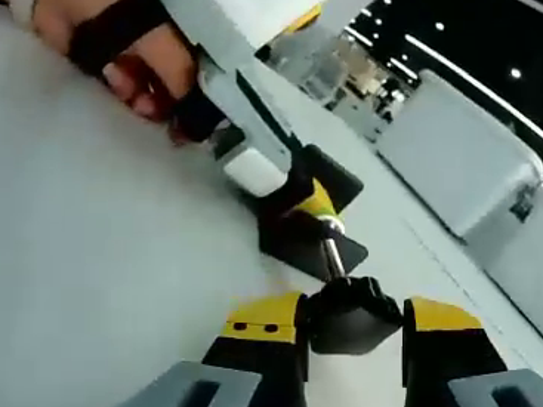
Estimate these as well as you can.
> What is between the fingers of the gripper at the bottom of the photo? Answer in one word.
Knob
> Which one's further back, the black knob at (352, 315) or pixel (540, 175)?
Pixel (540, 175) is deeper.
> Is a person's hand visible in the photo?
Yes, part of a person's hand is visible near the top left.
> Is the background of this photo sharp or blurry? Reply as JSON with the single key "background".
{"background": "blurry"}
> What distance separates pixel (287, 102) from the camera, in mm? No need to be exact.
The camera is 511 millimetres from pixel (287, 102).
